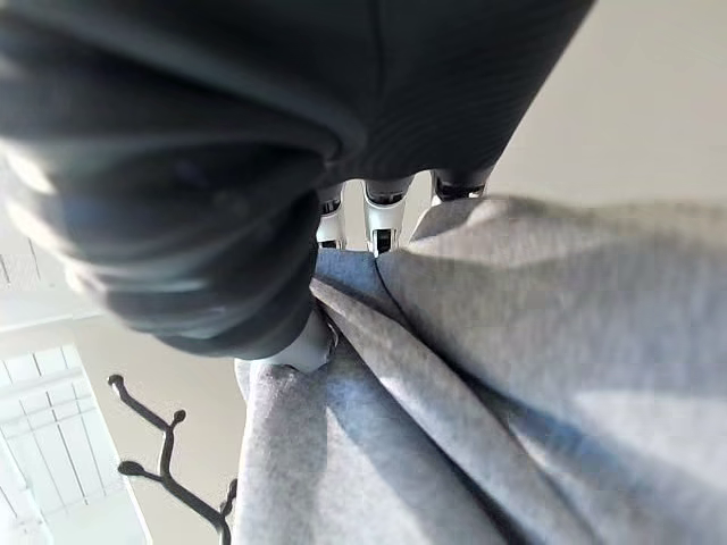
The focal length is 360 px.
Which one is closer to the lens, point (332, 438) or point (43, 102), in this image?
Point (43, 102).
